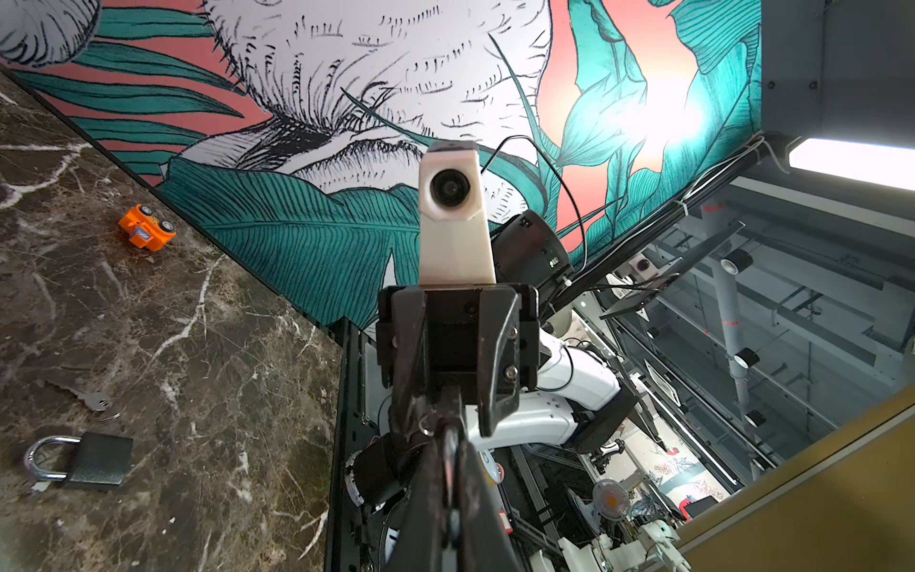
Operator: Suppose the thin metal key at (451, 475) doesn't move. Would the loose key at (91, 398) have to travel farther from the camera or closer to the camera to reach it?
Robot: closer
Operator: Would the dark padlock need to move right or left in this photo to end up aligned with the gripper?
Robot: right
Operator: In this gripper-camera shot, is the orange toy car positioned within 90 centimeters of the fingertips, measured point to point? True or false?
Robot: True.
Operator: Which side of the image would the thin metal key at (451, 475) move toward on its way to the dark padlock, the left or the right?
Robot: left
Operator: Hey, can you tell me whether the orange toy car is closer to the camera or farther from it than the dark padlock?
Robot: farther
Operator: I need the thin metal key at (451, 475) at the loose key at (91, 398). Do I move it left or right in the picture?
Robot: left
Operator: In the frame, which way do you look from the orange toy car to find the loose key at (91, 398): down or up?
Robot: down
